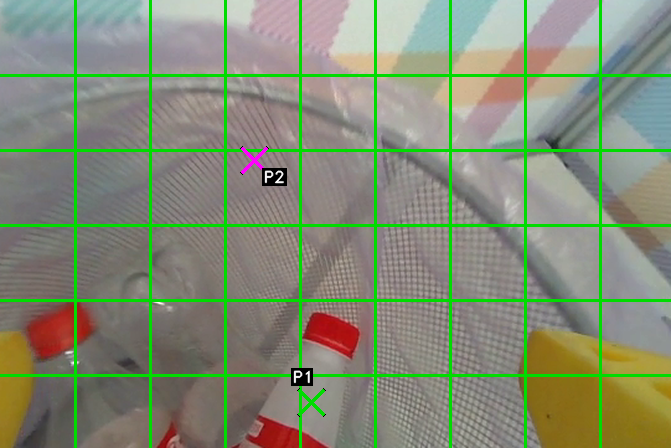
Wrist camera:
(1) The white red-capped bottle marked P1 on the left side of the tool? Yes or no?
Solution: No.
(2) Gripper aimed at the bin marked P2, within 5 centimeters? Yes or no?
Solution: Yes.
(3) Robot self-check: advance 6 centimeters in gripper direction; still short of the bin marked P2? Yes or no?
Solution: Yes.
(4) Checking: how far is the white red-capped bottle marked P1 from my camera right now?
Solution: 24.7 centimeters.
